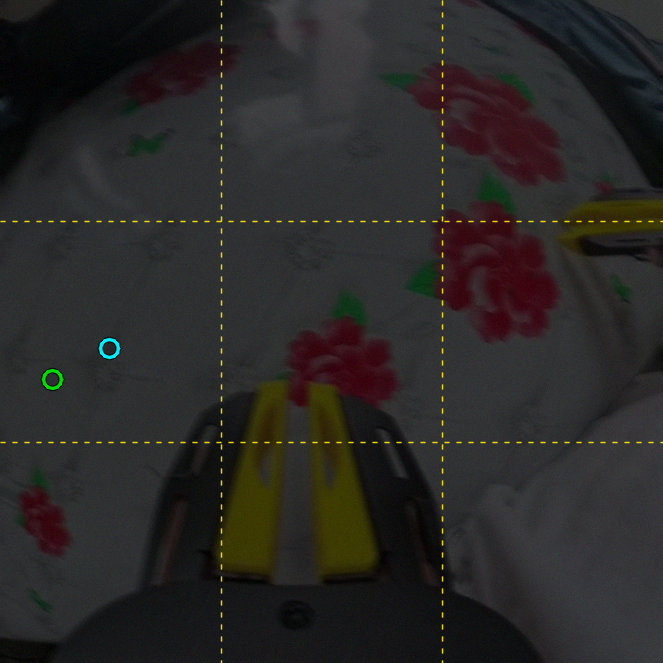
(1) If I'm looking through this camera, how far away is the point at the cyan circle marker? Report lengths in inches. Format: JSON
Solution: {"value_in": 7.6}
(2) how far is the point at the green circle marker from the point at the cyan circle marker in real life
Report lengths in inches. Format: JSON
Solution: {"value_in": 2.9}
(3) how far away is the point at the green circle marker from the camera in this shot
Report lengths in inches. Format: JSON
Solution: {"value_in": 7.3}
